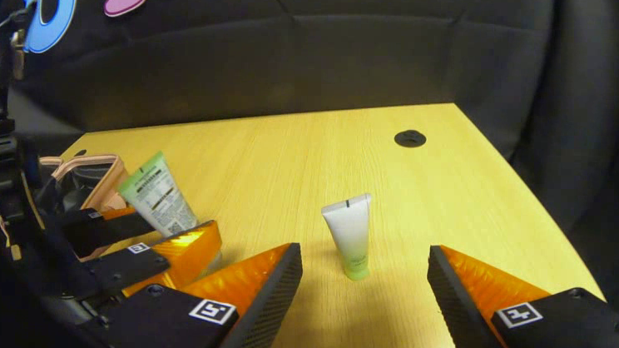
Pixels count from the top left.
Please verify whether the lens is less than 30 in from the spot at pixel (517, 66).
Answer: yes
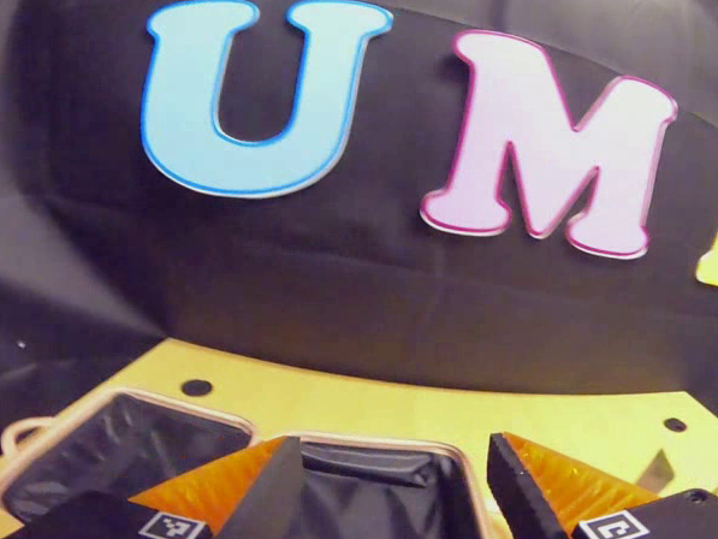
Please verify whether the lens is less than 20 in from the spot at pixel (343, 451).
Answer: yes
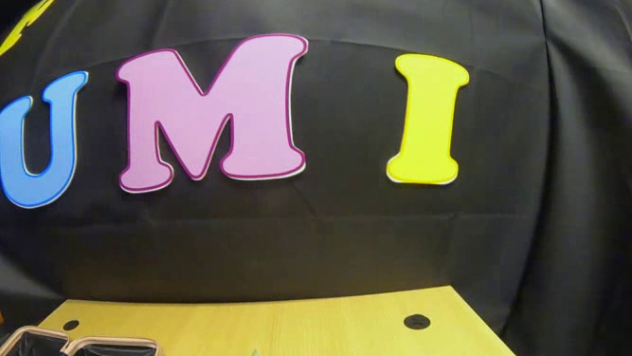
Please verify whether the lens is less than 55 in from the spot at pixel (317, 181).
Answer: yes
